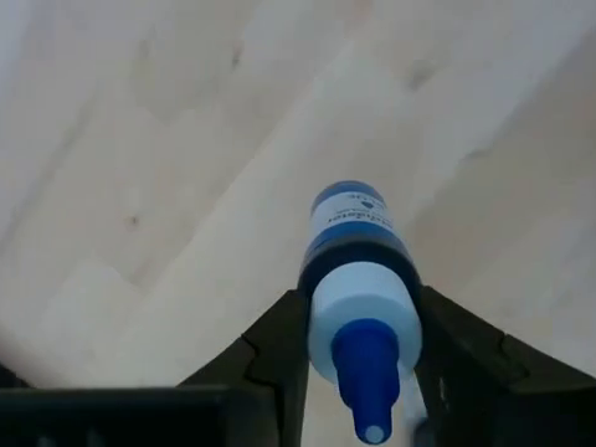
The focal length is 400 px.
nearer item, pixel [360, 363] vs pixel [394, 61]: pixel [360, 363]
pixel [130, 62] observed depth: 8.6 inches
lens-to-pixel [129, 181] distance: 9.2 inches
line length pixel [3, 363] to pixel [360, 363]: 11.5 inches
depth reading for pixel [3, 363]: 10.8 inches
